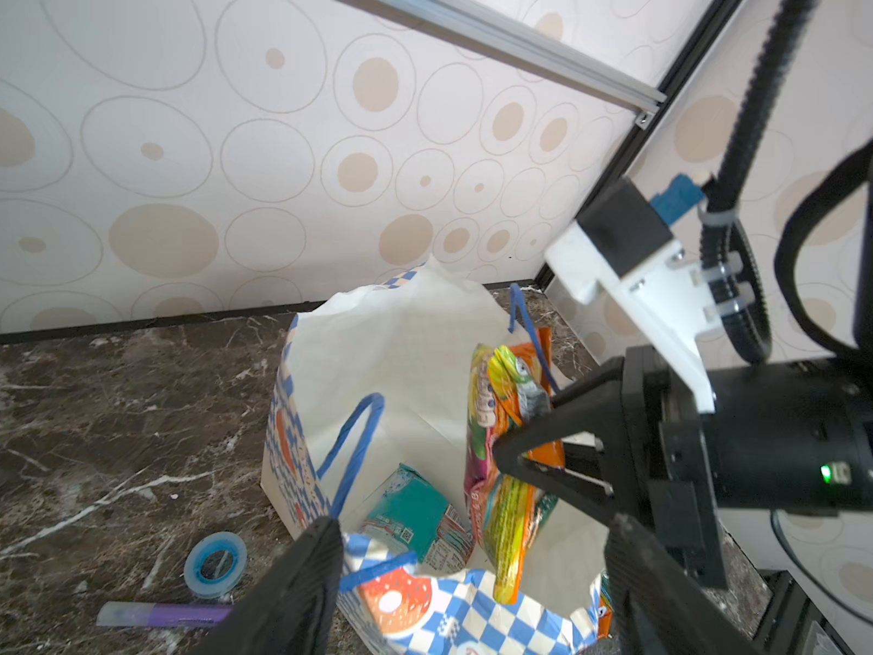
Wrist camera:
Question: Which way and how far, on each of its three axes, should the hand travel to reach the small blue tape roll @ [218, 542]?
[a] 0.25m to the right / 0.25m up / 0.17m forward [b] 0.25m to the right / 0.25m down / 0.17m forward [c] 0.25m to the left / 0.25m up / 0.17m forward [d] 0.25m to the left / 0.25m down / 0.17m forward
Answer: d

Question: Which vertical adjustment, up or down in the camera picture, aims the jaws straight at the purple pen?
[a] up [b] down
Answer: b

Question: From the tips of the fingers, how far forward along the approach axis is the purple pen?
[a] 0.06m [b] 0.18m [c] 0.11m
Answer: c

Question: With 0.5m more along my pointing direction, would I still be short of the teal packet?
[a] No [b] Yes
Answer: a

